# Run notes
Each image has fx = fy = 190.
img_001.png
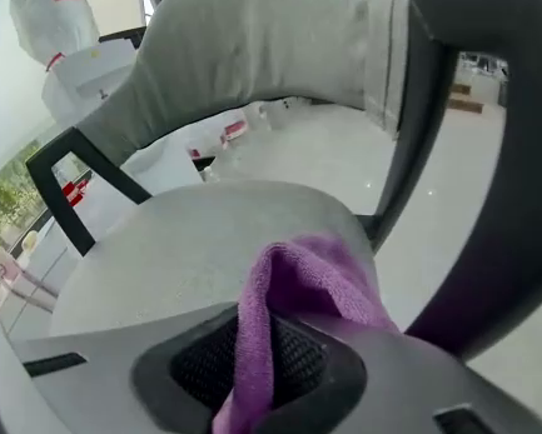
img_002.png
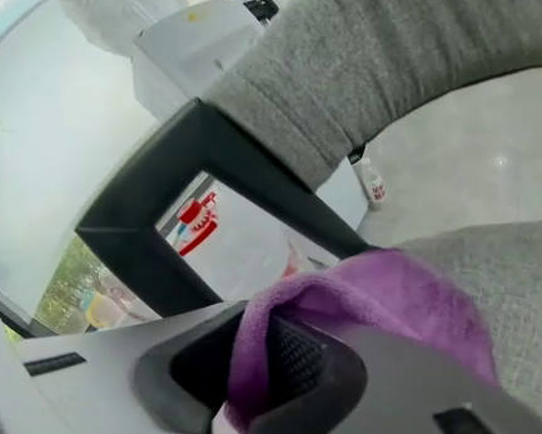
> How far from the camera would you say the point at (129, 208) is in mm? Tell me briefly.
Roughly 88 mm from the viewpoint.
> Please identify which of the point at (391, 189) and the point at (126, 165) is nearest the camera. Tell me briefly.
Closer: the point at (126, 165)
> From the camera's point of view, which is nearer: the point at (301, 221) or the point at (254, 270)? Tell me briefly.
The closer one is the point at (301, 221).
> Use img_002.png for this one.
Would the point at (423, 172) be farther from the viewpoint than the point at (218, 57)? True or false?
True.
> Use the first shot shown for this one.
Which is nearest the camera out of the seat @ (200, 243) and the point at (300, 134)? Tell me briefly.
Should be the seat @ (200, 243).
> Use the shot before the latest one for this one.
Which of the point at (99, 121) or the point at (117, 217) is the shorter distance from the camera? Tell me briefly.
I'd say the point at (99, 121).
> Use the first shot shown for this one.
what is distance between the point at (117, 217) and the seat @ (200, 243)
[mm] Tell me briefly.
Roughly 521 mm.
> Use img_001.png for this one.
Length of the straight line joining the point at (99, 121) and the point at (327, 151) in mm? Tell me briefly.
Estimated: 1137 mm.
